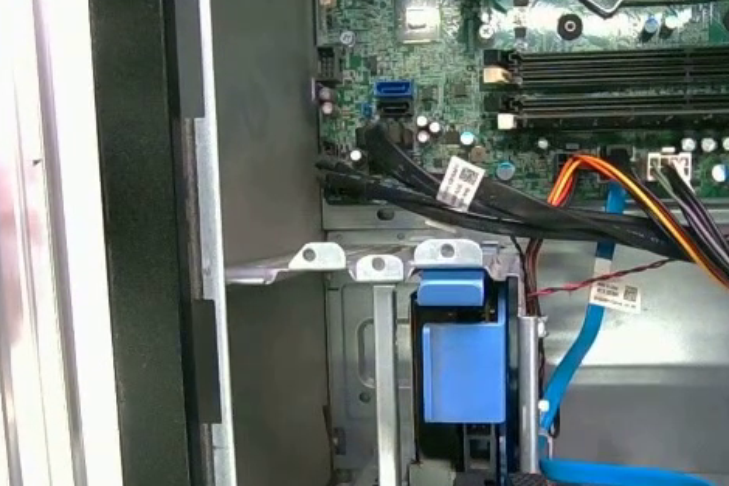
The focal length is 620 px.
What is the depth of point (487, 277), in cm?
16.2
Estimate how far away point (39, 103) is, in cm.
33.4
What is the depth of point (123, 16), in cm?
14.3
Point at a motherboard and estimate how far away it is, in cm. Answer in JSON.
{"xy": [649, 27], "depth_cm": 28.0}
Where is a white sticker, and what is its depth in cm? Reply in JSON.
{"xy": [462, 177], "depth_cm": 22.5}
